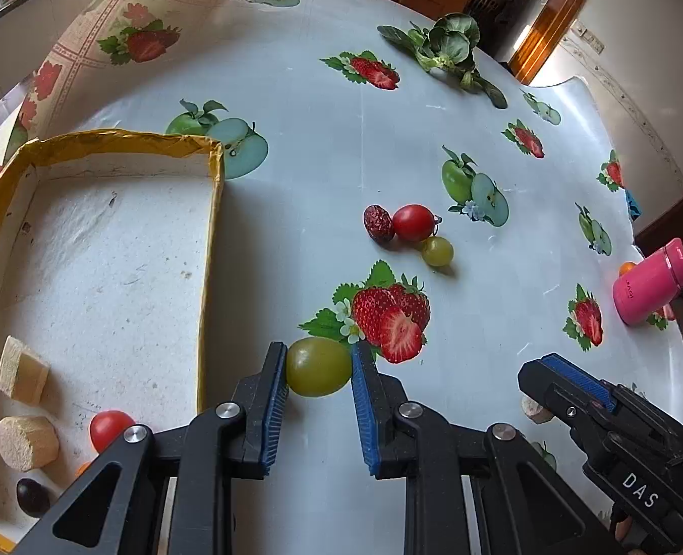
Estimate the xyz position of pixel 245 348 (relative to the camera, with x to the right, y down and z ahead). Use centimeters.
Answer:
(-5.7, 4.3, 17.6)

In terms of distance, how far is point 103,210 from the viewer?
0.577ft

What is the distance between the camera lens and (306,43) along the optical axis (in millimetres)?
267

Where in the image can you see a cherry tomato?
(109, 429)

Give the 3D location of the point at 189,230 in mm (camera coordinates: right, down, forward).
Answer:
(-102, -32, 191)

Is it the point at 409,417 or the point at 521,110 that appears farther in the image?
the point at 521,110

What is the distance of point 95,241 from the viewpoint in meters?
0.167

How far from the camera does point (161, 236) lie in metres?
0.184

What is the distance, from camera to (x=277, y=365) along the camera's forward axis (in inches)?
3.96

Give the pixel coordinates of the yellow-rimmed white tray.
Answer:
(213, 242)

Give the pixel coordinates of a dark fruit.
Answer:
(33,496)

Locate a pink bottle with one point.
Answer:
(651, 287)

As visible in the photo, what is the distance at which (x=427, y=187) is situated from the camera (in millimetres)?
268

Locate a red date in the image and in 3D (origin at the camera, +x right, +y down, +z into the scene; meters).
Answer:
[378,223], at (0.027, -0.039, 0.223)

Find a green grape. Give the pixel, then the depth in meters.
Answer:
[318, 367], 0.107 meters

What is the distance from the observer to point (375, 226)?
0.729ft

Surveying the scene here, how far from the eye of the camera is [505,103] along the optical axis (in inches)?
14.89

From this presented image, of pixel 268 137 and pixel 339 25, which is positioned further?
pixel 339 25

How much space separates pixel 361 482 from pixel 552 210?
1.214ft

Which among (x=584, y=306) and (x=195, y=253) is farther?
(x=584, y=306)

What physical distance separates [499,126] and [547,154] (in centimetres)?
10.1

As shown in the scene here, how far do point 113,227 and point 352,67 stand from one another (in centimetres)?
27.8

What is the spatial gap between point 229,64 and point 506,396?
383mm
